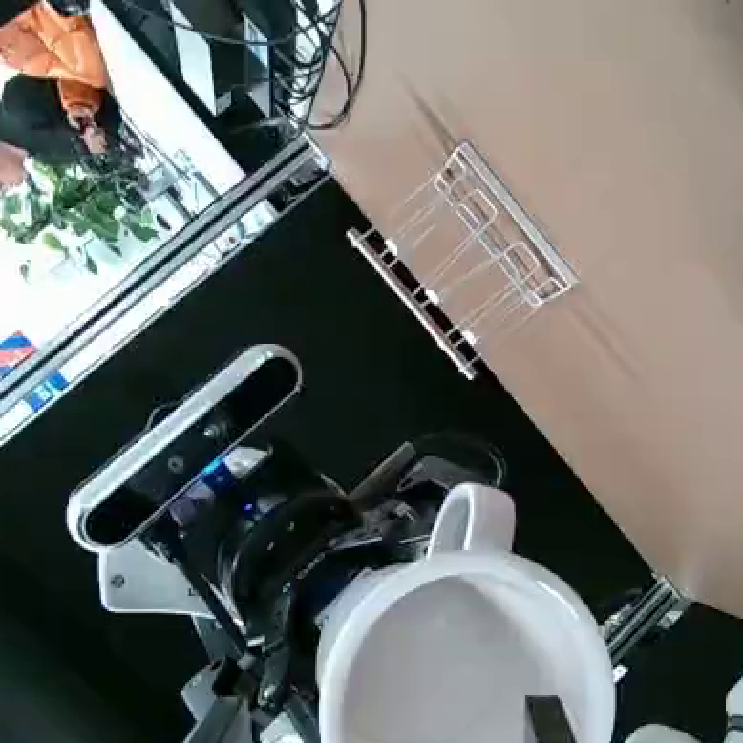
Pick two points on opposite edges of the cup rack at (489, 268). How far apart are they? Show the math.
Actual size ≈ 26.3 cm
Opposite edges: (413, 196), (520, 326)
Size in pixels = √((520 − 413)² + (326 − 196)²) = 168 px
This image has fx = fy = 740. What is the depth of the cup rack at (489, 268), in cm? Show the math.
Distance from the camera = focal length × actual size ÷ size in pixels = 740 × 26.3 ÷ 168 = 115.8 cm
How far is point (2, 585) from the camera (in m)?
1.31
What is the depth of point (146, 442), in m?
0.28
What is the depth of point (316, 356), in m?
1.45
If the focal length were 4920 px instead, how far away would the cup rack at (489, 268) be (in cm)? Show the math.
Distance from the camera = focal length × actual size ÷ size in pixels = 4920 × 26.3 ÷ 168 = 770.2 cm
